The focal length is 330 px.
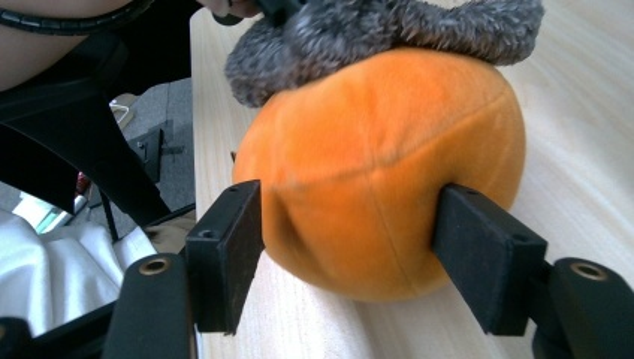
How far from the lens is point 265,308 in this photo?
183 millimetres

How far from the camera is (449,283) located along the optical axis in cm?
16.5

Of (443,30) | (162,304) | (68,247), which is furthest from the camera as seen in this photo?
(68,247)

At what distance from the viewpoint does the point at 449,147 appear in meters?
0.088

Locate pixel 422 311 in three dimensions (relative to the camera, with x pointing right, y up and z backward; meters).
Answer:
(0.052, -0.066, -0.161)

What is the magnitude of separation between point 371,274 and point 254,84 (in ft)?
0.284

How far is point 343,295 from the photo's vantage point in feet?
0.417

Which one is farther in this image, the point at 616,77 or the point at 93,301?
the point at 93,301

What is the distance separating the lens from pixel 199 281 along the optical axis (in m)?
0.068

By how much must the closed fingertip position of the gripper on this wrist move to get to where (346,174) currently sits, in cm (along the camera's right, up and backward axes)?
(0.1, 0.8, 0.8)

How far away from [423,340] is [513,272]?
0.343ft

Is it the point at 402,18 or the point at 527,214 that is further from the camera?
the point at 527,214

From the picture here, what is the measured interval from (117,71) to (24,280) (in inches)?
8.00

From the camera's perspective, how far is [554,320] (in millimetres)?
61

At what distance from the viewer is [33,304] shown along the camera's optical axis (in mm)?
235

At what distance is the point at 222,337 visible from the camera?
0.180 meters

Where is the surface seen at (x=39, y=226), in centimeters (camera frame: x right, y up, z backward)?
(-99.8, -17.1, -116.2)

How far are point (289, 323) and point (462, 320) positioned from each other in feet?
0.287

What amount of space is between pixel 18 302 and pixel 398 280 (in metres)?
0.279

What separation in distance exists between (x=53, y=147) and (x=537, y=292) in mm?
471

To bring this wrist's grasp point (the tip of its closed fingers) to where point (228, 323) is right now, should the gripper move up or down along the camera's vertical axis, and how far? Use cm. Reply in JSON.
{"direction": "down", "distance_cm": 2.5}

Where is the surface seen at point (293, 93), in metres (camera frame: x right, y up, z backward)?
(-0.008, 0.031, -0.118)

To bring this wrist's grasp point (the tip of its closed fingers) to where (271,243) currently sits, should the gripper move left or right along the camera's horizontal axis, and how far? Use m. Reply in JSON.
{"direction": "left", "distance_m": 0.025}

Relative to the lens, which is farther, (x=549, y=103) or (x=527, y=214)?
(x=549, y=103)

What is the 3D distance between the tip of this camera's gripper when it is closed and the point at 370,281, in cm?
3.7

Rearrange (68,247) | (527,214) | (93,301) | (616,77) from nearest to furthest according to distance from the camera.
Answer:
(527,214), (616,77), (93,301), (68,247)

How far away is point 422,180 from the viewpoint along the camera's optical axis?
89 millimetres
